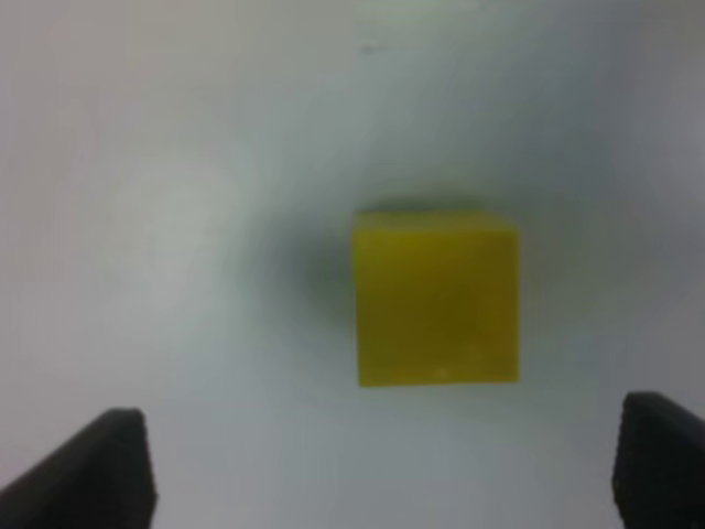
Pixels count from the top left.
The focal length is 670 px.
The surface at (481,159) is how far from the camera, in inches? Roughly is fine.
Approximately 7in.
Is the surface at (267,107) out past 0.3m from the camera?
Nope.
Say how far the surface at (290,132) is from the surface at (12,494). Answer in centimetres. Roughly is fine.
12cm or so.
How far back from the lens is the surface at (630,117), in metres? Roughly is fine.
0.19m from the camera.
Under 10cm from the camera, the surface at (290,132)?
Nope.
